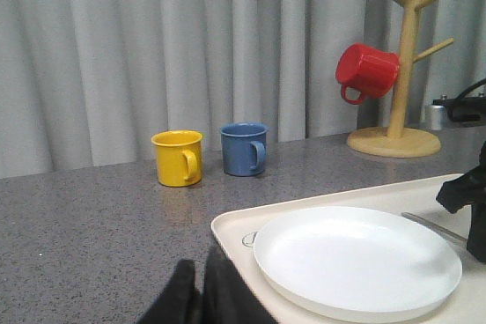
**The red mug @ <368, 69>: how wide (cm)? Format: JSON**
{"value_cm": 9.2}

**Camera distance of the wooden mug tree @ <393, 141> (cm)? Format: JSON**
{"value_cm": 75.1}

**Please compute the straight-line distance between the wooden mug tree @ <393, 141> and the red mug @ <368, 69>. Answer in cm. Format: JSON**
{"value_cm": 14.8}

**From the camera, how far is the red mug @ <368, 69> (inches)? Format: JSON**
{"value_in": 26.4}

